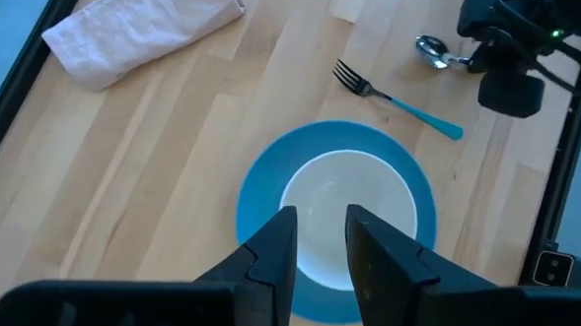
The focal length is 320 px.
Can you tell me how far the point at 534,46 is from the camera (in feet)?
1.127

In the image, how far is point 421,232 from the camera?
0.411 metres

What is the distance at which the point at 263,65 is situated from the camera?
0.458 metres

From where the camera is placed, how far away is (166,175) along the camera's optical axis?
1.392 feet

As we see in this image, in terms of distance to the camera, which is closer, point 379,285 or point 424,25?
point 379,285

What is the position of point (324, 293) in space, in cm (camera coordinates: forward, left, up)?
(39.8, -4.2, -16.5)

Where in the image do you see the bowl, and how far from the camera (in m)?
(349, 181), 0.405 m

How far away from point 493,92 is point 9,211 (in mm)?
616

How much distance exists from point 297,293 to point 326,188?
136 mm

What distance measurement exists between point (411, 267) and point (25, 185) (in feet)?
1.685

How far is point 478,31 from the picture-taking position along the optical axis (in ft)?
1.159

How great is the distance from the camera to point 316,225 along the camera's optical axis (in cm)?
41.0

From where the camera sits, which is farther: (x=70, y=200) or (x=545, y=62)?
(x=545, y=62)

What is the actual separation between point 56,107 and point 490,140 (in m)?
0.613

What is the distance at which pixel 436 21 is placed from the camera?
0.486 m

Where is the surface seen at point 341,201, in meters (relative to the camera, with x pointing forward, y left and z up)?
(0.419, -0.067, -0.050)

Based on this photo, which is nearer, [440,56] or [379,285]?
[379,285]

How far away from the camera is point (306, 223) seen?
40.7cm
